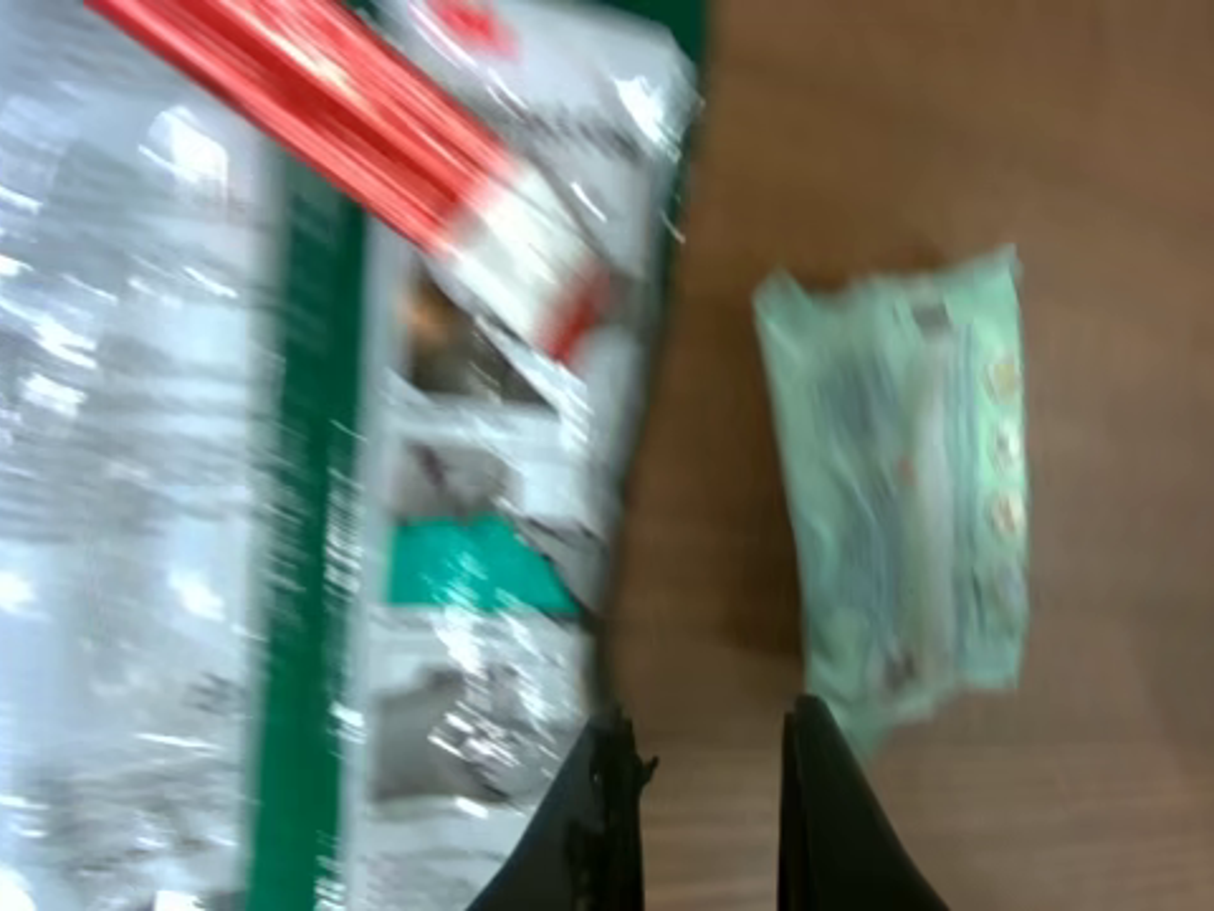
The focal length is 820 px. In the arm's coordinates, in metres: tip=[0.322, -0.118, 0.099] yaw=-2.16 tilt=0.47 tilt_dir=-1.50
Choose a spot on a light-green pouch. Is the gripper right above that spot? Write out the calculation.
Light-green pouch: at (896, 353)
Spot straight below the gripper: (565, 532)
Gap right in the picture ≈ 0.079 m
Gap up in the picture ≈ 0.040 m
Picture right, in the arm's axes = (cos(yaw), sin(yaw)) = (cos(-2.16), sin(-2.16)) = (-0.556, -0.831)
Picture up, in the arm's axes = (-sin(yaw), cos(yaw)) = (0.831, -0.556)
Move = gap right × picture right + gap up × picture up = 0.079 × (-0.556, -0.831) + 0.040 × (0.831, -0.556) = (-0.011, -0.088) m
Goal = tip + move = (0.322, -0.118) + (-0.011, -0.088) = (0.311, -0.206) m
Distance to move = √((-0.011)² + (-0.088)²) = 0.089 m
Lined up (within 0.02 m)? 0.089 ≥ 0.02, so no
